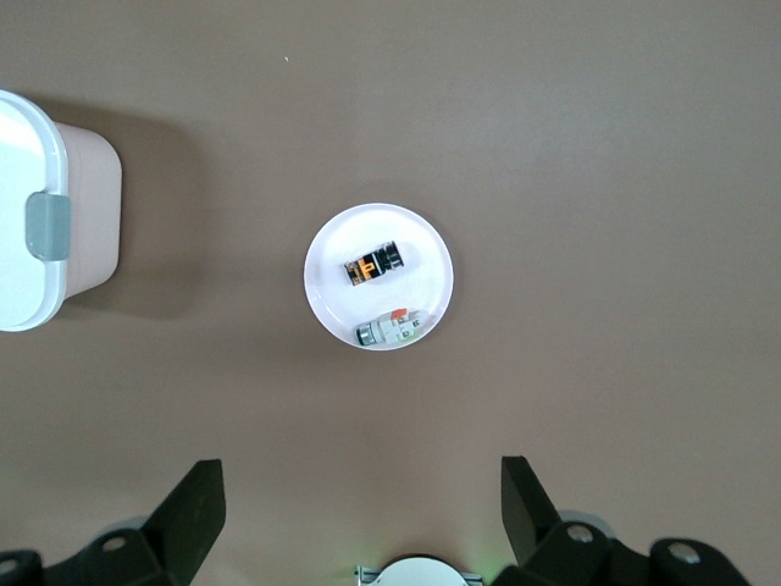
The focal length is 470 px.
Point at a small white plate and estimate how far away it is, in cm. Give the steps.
Position in the image: (421, 283)
Opposite edges: (304, 276), (452, 276)
Span in pixels = 452 - 304 = 148 px
Real span ≈ 18.3 cm
Depth = focal length · real span / span in pixels = 470 · 18.3 / 148 = 58.1 cm
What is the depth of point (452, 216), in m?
0.58
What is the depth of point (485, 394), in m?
0.62
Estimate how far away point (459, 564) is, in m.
0.68
